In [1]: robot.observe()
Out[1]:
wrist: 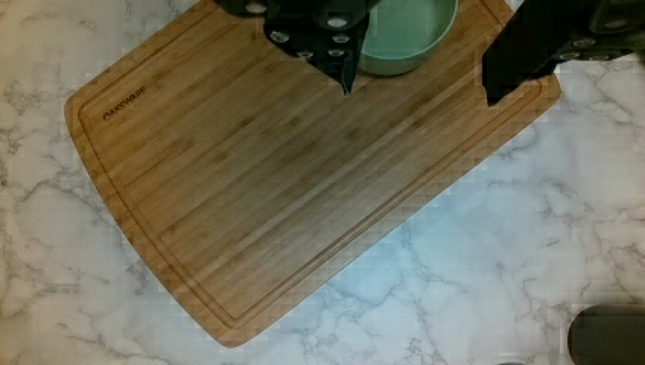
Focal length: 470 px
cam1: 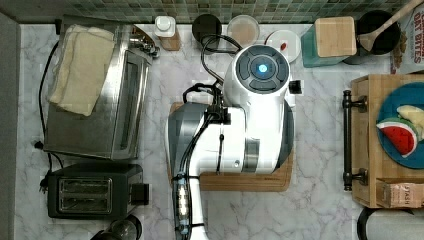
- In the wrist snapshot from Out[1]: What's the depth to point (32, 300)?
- Roughly 0.450 metres from the viewpoint.
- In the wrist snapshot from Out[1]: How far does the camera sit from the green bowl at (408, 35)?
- 0.445 metres, roughly.
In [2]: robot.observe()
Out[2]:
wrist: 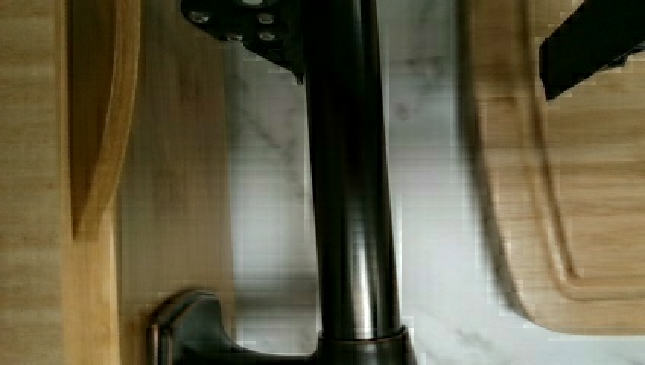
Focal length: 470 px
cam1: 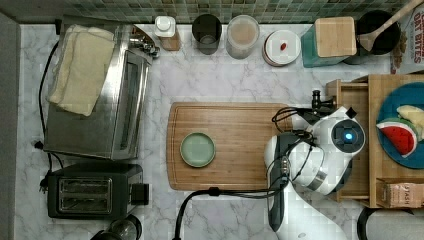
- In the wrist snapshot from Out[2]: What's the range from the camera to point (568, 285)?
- Approximately 0.193 metres.
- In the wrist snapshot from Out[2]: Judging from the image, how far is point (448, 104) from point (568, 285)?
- About 0.092 metres.
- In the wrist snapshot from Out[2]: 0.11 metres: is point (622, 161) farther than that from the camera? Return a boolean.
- true
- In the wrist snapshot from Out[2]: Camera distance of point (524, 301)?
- Roughly 0.193 metres.
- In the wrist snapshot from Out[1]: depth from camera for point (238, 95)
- Around 0.464 metres.
